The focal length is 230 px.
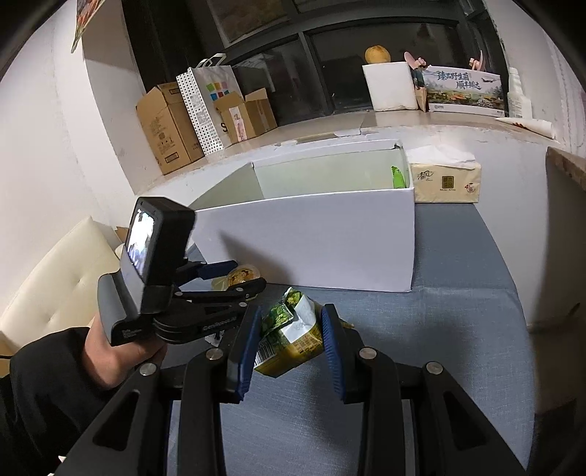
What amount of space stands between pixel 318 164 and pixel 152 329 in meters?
0.35

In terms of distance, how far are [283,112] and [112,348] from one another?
1.09m

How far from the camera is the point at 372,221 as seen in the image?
0.18 meters

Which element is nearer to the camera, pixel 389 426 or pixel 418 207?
pixel 389 426

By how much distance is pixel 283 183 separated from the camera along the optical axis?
417 mm

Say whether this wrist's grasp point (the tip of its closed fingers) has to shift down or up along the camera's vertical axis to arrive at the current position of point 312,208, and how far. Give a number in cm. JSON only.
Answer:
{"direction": "up", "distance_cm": 7.6}

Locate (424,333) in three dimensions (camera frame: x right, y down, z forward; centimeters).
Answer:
(12.8, 7.6, 17.6)

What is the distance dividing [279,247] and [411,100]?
0.72 m

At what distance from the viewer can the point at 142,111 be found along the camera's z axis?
692 millimetres

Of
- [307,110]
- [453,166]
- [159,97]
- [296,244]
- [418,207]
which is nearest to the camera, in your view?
[296,244]

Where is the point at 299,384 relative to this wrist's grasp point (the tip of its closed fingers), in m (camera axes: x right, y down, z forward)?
(0.008, 0.081, 0.050)

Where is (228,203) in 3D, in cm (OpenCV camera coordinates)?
(-10.5, -8.7, 37.4)

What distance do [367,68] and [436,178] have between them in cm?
54.1

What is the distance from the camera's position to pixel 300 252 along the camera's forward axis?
0.778 ft

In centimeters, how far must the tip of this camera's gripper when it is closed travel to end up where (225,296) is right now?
10.1

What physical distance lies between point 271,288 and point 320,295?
66mm

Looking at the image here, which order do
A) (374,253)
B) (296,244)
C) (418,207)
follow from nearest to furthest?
(374,253) → (296,244) → (418,207)

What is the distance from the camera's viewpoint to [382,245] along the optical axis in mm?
193

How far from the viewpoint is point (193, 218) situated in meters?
0.15

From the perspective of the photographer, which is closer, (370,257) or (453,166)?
(370,257)

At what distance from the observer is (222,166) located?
55.7 cm

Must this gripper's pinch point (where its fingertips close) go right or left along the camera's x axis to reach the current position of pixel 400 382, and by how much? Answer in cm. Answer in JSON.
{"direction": "right", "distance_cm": 3.8}

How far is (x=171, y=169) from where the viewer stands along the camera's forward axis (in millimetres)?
873

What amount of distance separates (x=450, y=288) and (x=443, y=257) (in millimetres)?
53

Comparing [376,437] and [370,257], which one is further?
[370,257]

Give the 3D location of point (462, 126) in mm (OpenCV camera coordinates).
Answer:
(339, -248, 288)

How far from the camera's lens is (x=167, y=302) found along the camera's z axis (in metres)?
0.15
